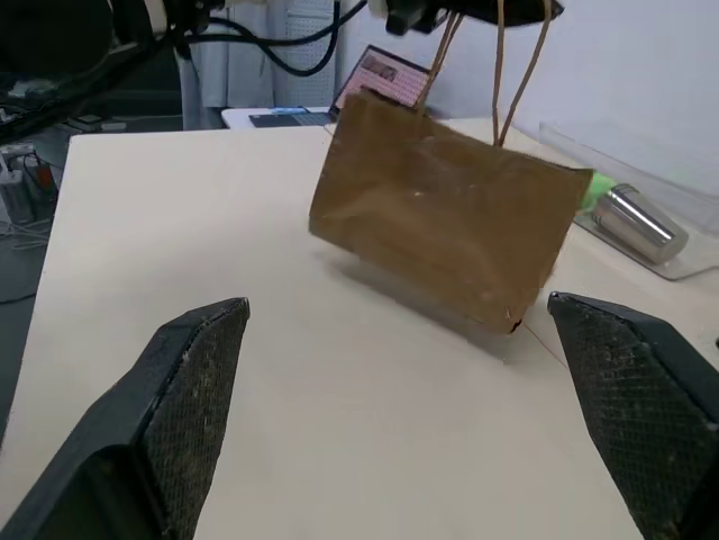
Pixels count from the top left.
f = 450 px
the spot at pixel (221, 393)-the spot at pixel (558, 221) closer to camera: spot at pixel (221, 393)
